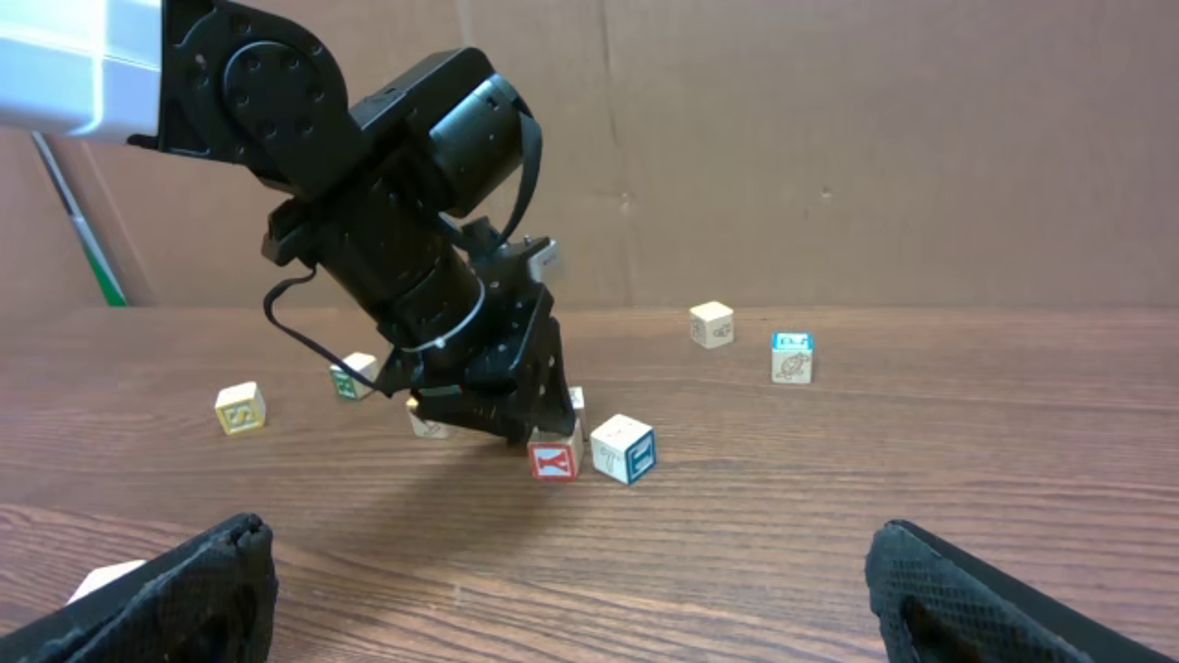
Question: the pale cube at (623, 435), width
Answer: 4.4 centimeters

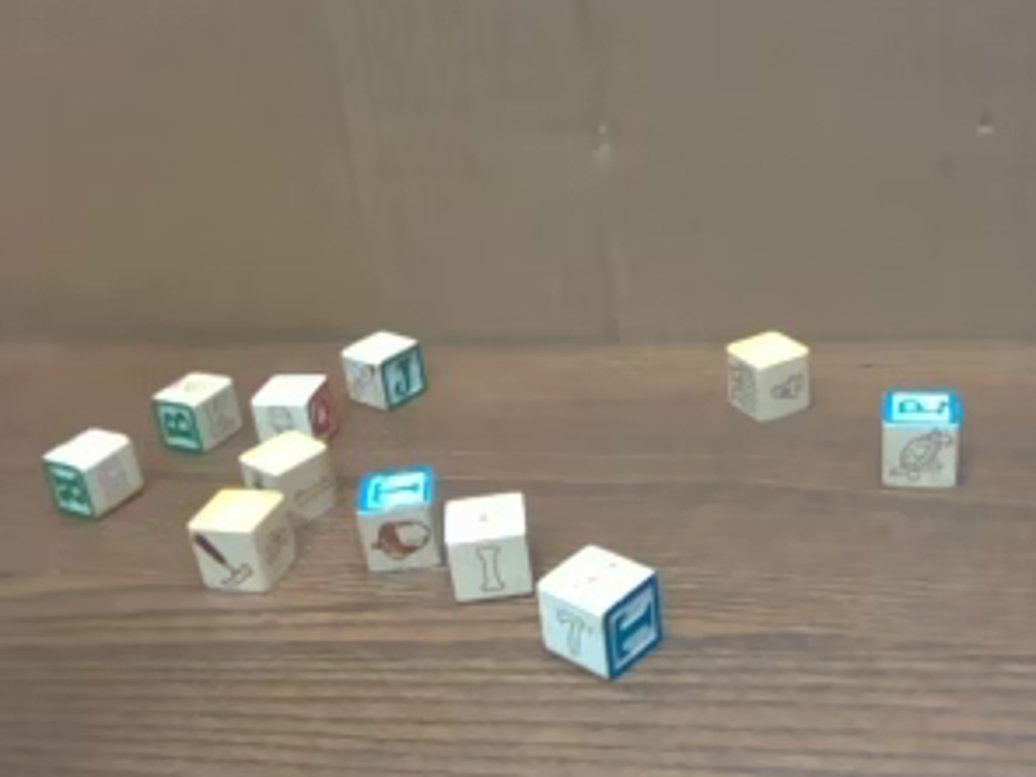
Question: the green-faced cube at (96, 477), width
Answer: 4.2 centimeters

